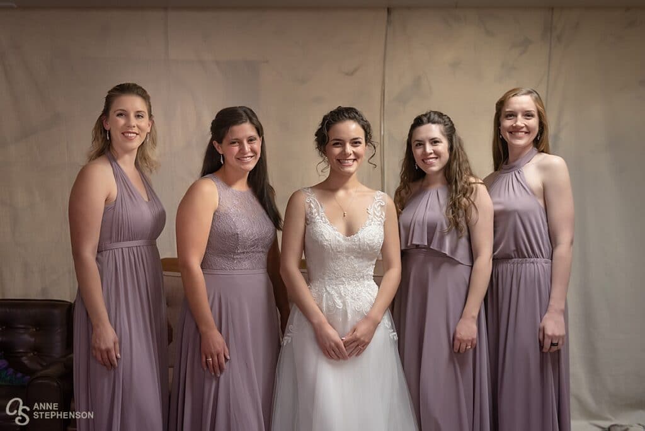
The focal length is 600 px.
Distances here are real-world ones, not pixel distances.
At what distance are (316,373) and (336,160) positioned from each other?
0.91 metres

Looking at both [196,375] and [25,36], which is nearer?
[196,375]

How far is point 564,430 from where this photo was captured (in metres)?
2.74

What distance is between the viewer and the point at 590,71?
4.23m

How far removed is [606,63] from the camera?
423 centimetres

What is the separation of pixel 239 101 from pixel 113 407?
239 cm

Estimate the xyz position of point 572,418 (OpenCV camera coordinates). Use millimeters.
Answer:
(1753, 1426, 4227)

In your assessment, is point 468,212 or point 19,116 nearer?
point 468,212

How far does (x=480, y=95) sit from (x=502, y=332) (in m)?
2.04

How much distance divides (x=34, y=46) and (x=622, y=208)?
14.0ft

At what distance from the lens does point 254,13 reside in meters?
4.21

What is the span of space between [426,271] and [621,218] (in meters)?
2.28

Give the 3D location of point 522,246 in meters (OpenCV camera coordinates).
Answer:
(0.92, 0.14, 2.76)

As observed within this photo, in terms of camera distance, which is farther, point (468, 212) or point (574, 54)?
point (574, 54)

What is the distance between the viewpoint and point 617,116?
4238 mm

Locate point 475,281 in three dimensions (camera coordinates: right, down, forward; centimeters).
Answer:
(67, 29, 263)

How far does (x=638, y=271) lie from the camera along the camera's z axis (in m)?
4.25

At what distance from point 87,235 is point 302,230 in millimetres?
888

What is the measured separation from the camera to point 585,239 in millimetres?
4262

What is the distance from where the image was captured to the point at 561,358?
9.00 feet

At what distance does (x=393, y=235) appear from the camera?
8.71ft
